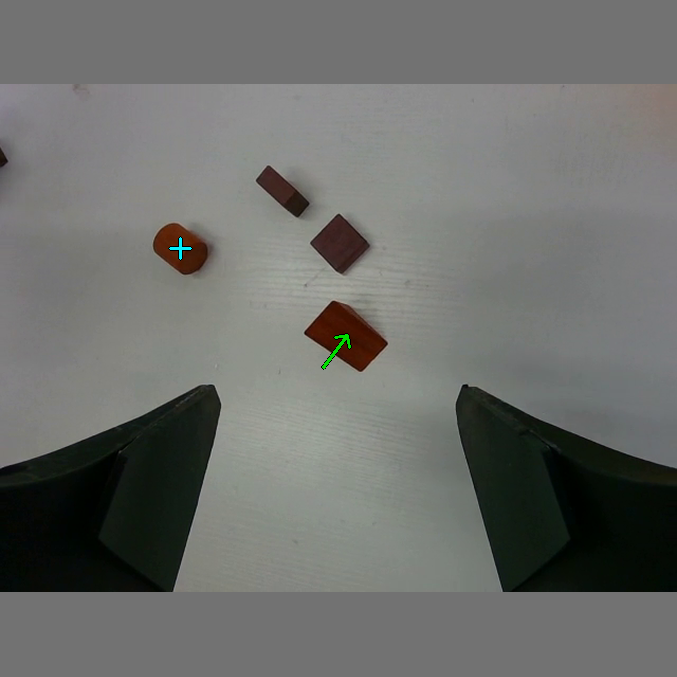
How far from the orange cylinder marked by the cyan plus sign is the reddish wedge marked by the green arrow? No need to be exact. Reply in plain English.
I'd say 14 cm.
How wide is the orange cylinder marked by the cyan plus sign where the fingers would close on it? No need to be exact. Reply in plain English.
I'd estimate 3 cm.
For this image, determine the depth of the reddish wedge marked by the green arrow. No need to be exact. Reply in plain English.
Approximately 28 cm.
